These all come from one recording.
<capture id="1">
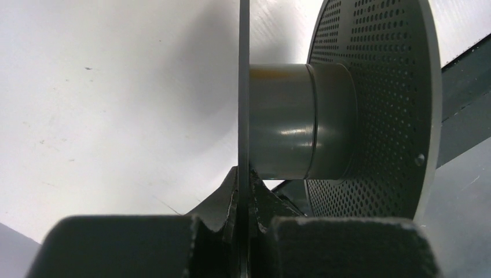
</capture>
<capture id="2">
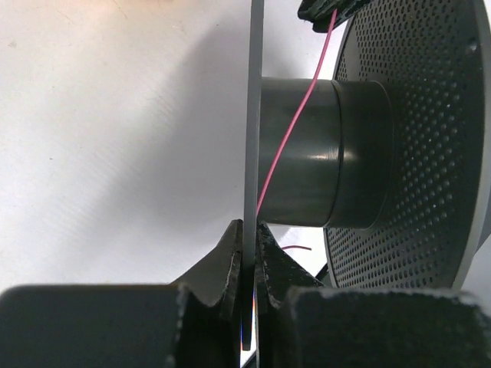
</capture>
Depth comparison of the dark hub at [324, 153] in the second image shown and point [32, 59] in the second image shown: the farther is point [32, 59] in the second image shown.
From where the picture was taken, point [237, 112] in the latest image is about twenty-eight centimetres away.
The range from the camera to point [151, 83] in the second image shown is twenty-six centimetres.
